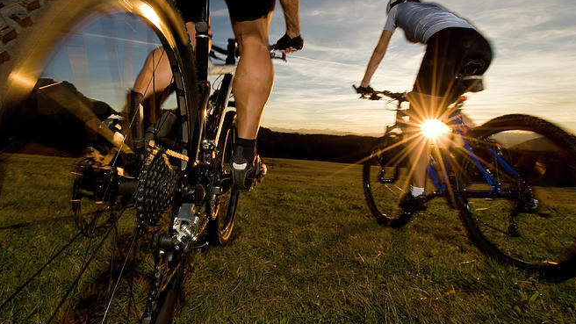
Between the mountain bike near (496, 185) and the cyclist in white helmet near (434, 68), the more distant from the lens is the cyclist in white helmet.
